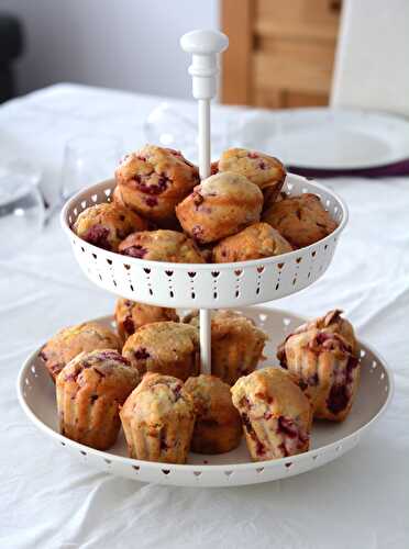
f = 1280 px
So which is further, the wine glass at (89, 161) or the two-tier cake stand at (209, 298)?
The wine glass is farther.
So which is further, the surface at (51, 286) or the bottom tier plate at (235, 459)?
The surface at (51, 286) is farther.
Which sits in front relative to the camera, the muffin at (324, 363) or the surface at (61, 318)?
The muffin at (324, 363) is the nearer one.
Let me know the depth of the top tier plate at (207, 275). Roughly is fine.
The camera is 0.93 metres from the top tier plate at (207, 275).
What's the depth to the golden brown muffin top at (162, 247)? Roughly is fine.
Close to 0.95 metres.
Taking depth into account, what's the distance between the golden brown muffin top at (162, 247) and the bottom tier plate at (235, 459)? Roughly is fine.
Roughly 0.18 metres in a straight line.
